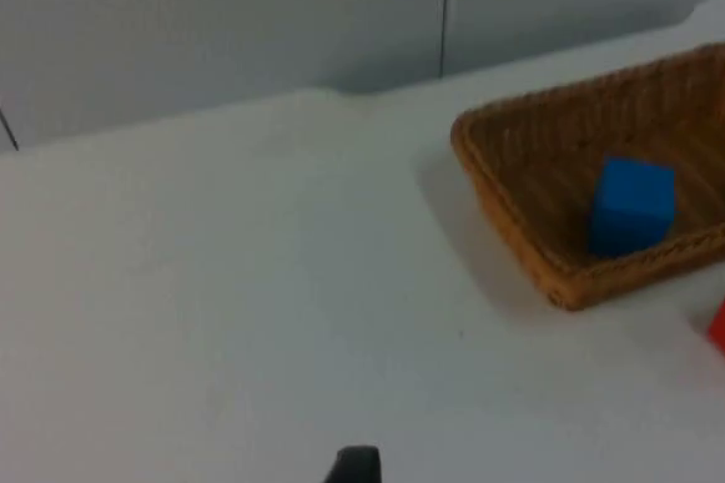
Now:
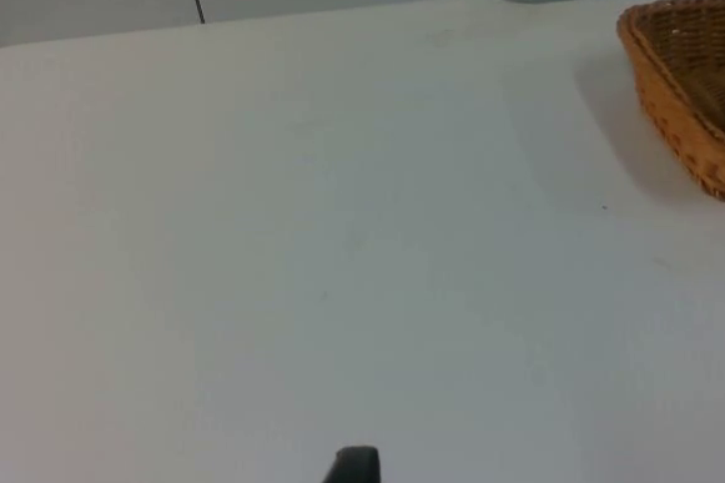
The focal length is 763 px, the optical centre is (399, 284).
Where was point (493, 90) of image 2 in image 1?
[337, 202]
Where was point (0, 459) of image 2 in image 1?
out of view
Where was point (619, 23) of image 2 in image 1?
[452, 134]
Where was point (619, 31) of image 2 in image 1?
[453, 144]
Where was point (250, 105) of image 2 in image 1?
[76, 246]
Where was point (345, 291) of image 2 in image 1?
[200, 469]
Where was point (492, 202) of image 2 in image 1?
[347, 337]
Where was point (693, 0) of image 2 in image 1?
[521, 100]
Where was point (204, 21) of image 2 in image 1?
[17, 147]
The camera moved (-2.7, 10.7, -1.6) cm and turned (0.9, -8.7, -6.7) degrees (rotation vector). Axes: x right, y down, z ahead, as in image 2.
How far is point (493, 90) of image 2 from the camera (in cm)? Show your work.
Match in image 1: (337, 202)
Lens distortion: small
Without the rotation = (337, 202) rotated by (-0.9, 8.7, 6.7) degrees = (462, 214)
Disparity in y = 214 - 90 = 124 px
Pixels from centre = 214 - 284 = -70 px
Depth = (focal length × move down - pixels from centre × move ahead) / disparity = (763 × 10.7 - (-70) × (-1.6)) / 124 = (8164.1 - 112) / 124 = 8052.1 / 124 = 64.9 cm
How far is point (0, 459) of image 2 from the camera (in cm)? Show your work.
Match in image 1: out of view, so can't triangulate
Depth ≈ 42.6 cm
